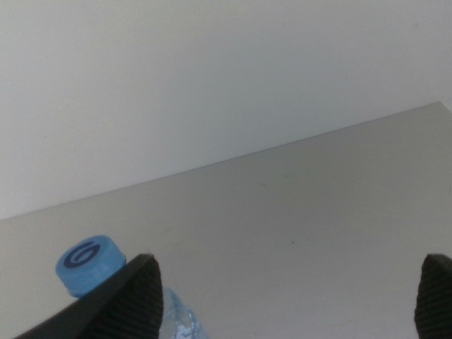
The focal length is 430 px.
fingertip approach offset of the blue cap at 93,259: 86 millimeters
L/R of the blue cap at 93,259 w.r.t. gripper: Left
